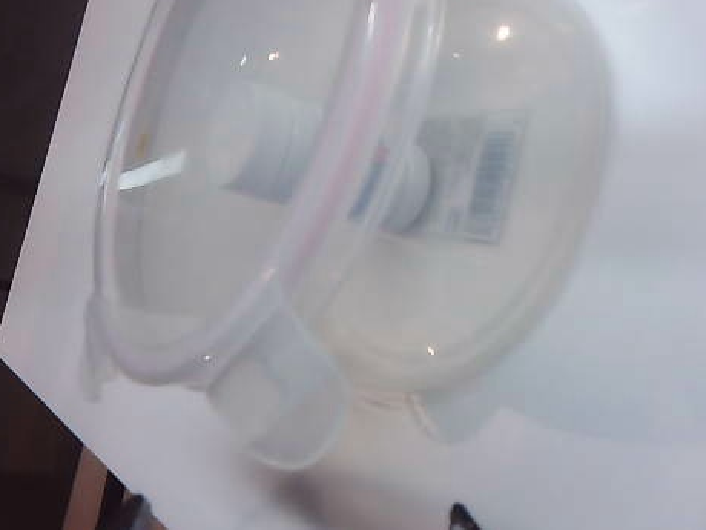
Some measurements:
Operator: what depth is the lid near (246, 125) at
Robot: 0.202 metres
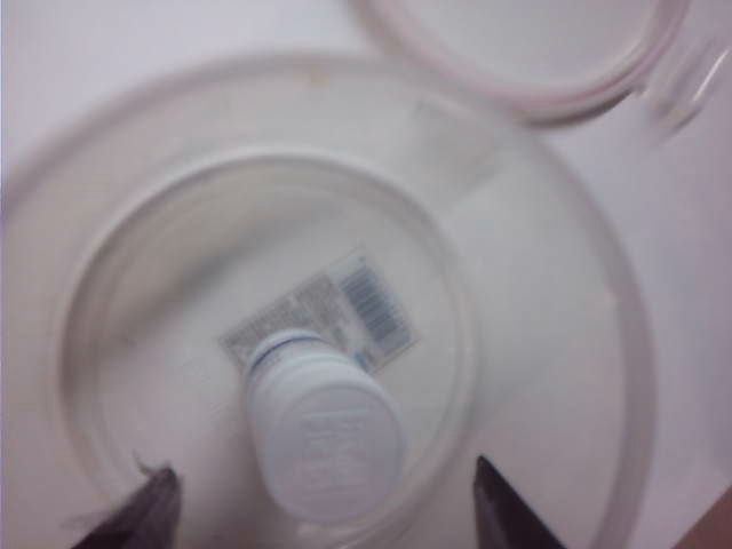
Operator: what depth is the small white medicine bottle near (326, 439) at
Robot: 0.109 metres
